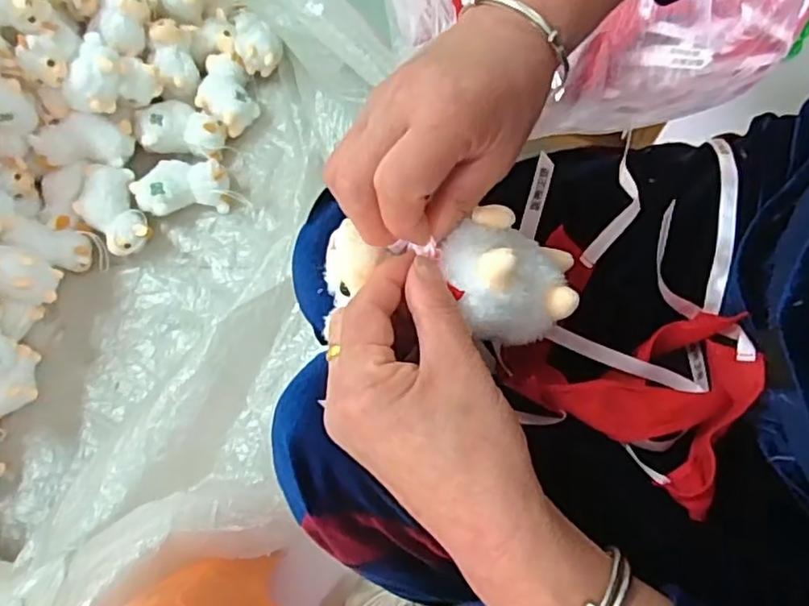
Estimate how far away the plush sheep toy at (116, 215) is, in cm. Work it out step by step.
Endpoints: (112, 166), (112, 254)
Physical size ≈ 12.0 cm
Size in the image = 254 − 166 = 88 px
Focal length ≈ 620 px
Depth = focal length × physical size / size in the image = 620 × 12.0 / 88 = 84.5 cm
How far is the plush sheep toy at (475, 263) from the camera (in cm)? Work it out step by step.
Endpoints: (325, 262), (573, 262)
Physical size ≈ 12.3 cm
Size in the image = 573 − 325 = 248 px
Depth = focal length × physical size / size in the image = 620 × 12.3 / 248 = 30.8 cm
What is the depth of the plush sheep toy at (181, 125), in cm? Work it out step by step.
Endpoints: (135, 123), (227, 134)
Physical size ≈ 13.0 cm
Size in the image = √((227 − 135)² + (134 − 123)²) = 93 px
Depth = focal length × physical size / size in the image = 620 × 13.0 / 93 = 86.7 cm
